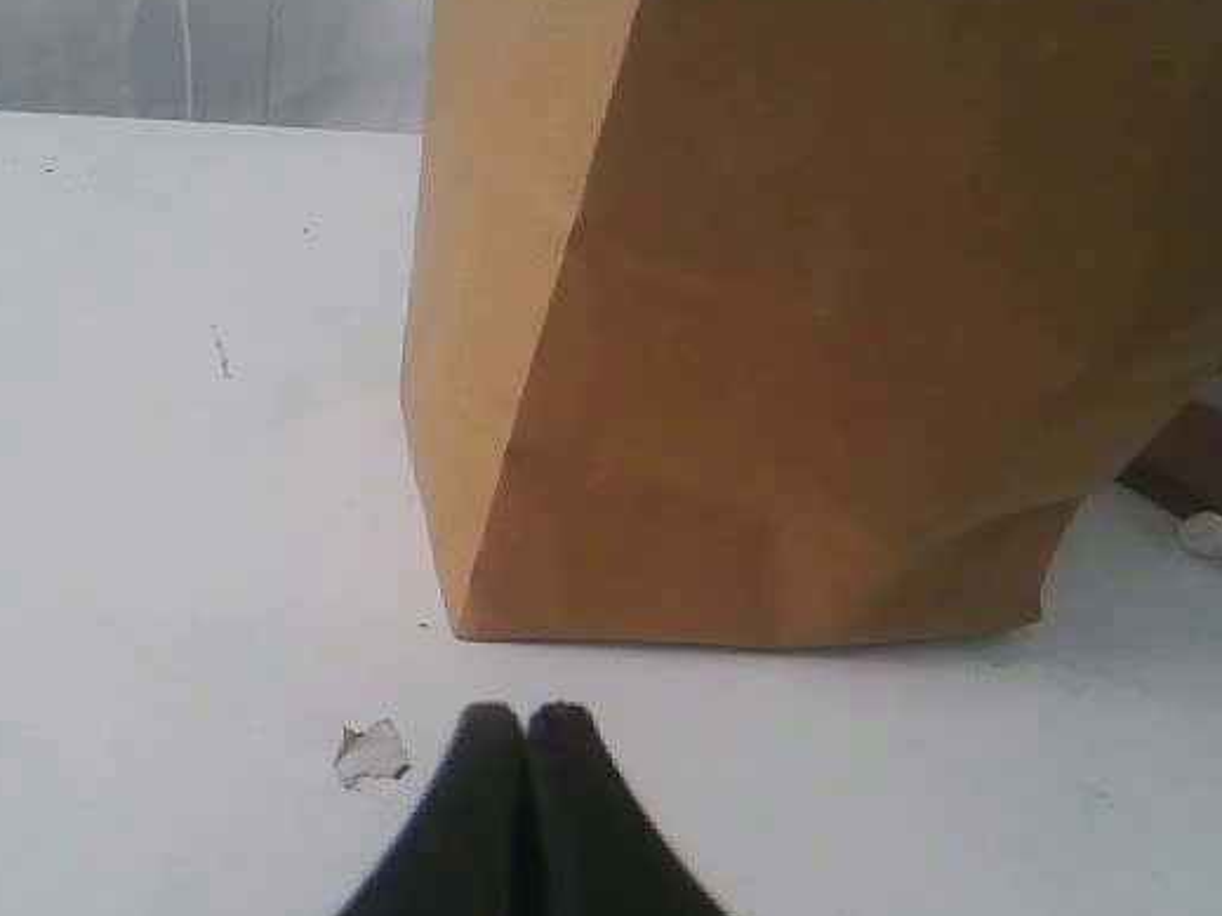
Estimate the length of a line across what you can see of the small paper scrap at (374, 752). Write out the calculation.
True size ≈ 2.1 cm
Opposite edges: (334, 762), (405, 746)
Apparent size = √((405 - 334)² + (762 - 746)²) = 73 px
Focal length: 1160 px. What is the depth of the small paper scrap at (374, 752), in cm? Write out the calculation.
Distance from the camera = focal length · true size / apparent size = 1160 · 2.1 / 73 = 33.4 cm
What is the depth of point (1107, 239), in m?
0.307
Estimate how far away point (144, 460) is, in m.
0.433
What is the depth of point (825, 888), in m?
0.319
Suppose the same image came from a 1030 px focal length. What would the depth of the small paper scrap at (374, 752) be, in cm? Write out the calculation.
Distance from the camera = focal length · true size / apparent size = 1030 · 2.1 / 73 = 29.6 cm
